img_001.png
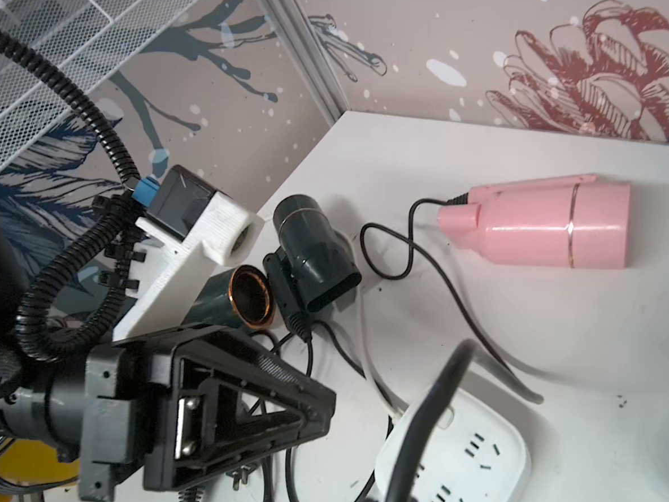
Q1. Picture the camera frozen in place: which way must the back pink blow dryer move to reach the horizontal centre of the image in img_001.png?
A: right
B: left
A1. B

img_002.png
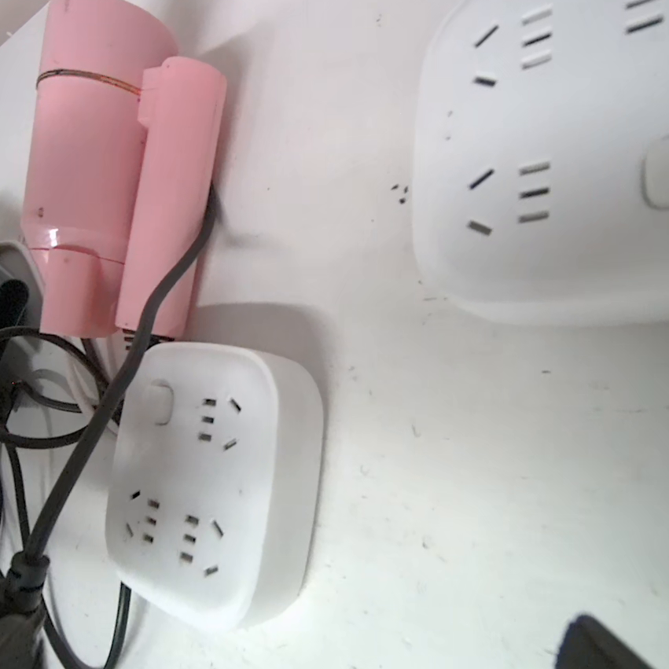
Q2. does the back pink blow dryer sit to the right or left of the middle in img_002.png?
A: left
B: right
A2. A

